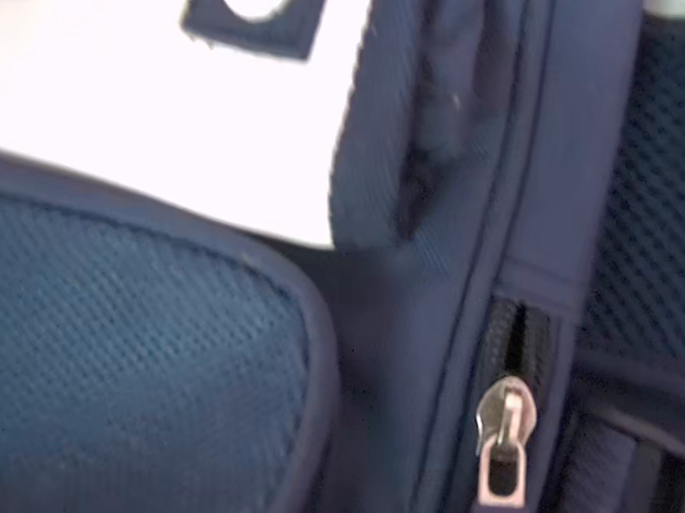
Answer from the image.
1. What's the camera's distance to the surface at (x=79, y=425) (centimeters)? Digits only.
11.8
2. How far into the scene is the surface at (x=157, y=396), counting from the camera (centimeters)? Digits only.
11.2
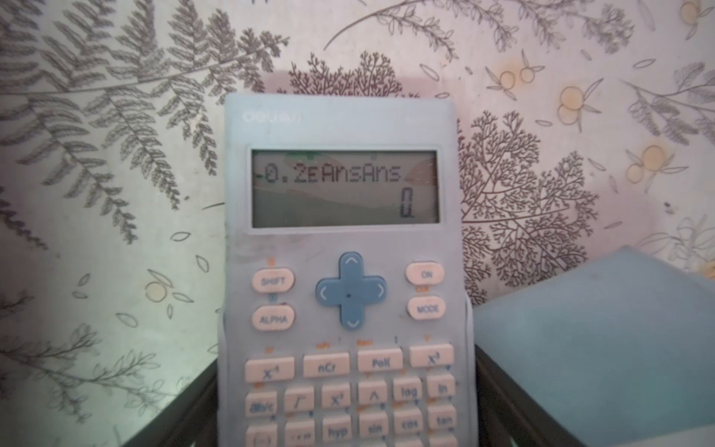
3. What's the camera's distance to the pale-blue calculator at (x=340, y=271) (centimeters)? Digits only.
7.2
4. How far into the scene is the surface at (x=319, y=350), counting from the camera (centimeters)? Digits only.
7.1
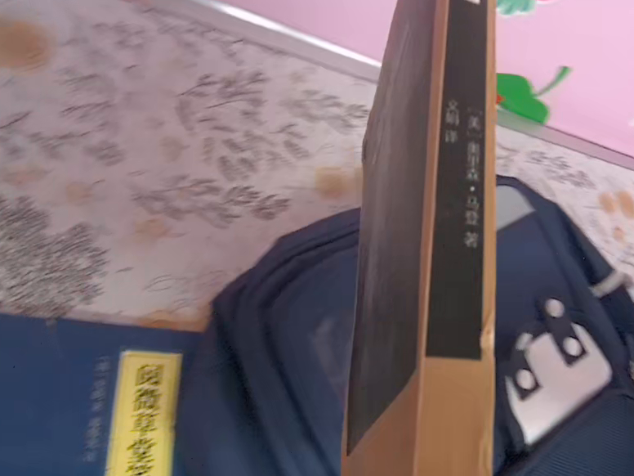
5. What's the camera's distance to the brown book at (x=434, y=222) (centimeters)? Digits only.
10.3
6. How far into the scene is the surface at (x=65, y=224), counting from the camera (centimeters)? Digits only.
38.3
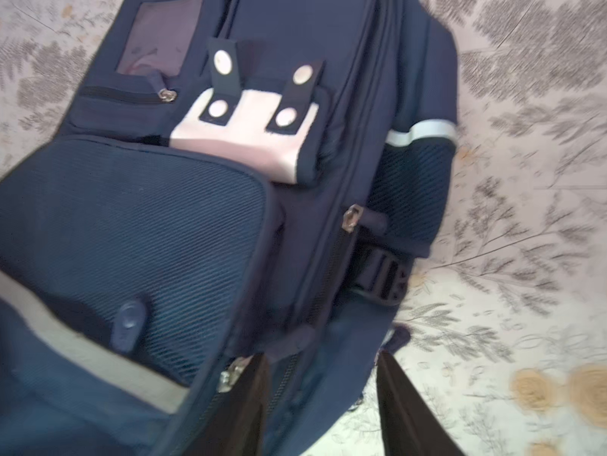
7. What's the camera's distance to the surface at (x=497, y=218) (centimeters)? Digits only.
19.6
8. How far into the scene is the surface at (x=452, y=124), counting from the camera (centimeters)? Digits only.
16.4
